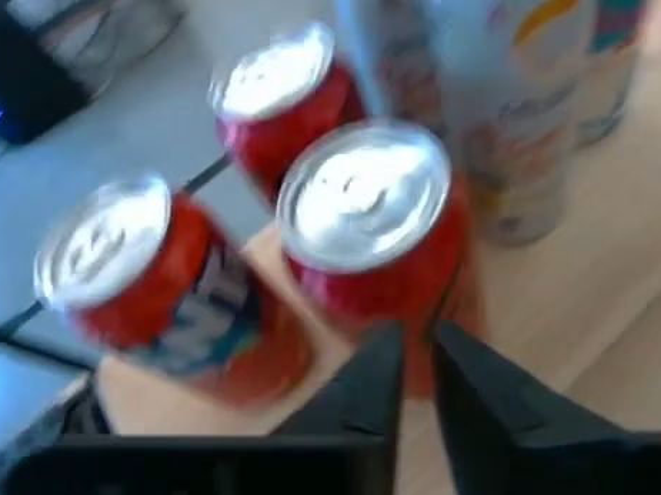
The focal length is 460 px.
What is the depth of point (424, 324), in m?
0.155
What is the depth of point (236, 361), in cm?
19.8
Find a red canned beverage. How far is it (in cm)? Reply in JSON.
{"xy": [146, 277], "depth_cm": 15.8}
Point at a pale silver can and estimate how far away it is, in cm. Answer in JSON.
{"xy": [510, 43], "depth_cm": 15.0}
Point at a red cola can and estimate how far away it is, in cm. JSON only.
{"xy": [374, 213], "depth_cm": 13.9}
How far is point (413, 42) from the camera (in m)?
0.212
